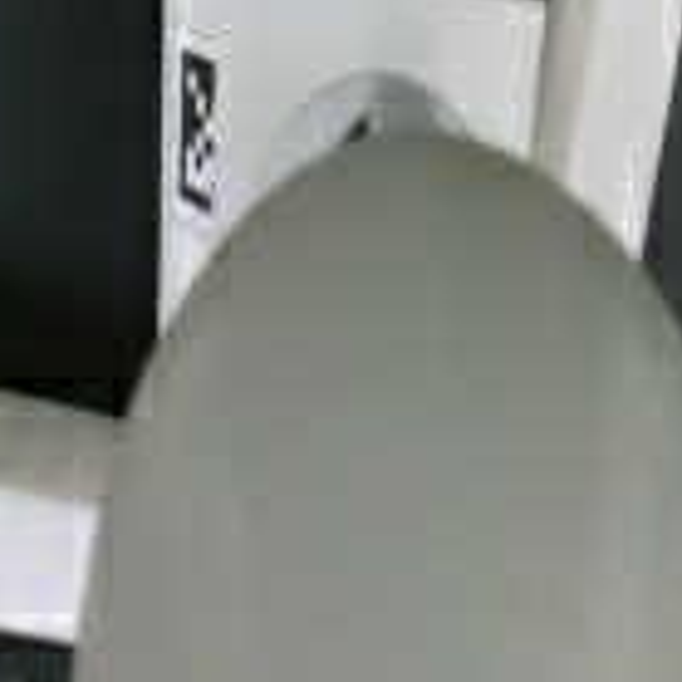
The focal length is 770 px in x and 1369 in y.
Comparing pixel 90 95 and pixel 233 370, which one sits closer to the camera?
pixel 233 370

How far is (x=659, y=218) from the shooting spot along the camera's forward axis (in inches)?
8.11

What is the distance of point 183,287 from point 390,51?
74 mm

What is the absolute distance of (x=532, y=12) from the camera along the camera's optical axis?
0.134 metres

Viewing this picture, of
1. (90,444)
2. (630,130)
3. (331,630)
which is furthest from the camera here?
(90,444)

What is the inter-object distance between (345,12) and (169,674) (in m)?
0.079

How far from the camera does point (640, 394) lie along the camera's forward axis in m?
0.071

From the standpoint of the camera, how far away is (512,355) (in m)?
0.070

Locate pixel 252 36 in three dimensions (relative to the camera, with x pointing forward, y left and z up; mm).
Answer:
(130, 15, 29)

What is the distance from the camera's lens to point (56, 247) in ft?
0.633

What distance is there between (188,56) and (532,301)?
12.0 centimetres

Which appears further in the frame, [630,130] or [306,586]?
[630,130]

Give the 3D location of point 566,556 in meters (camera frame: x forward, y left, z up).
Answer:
(0.069, -0.020, -0.011)

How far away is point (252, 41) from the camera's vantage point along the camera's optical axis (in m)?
0.130

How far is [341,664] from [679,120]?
16.7cm

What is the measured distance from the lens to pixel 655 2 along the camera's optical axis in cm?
16.5

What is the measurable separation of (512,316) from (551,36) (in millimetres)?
125

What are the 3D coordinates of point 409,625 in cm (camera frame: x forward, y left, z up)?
(6.8, -0.6, -1.4)

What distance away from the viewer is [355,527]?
0.069 metres

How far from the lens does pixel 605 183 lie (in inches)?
6.77

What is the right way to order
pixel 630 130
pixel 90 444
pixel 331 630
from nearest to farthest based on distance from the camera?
pixel 331 630 → pixel 630 130 → pixel 90 444

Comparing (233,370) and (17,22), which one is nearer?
(233,370)

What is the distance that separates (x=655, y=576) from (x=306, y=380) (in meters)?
0.033
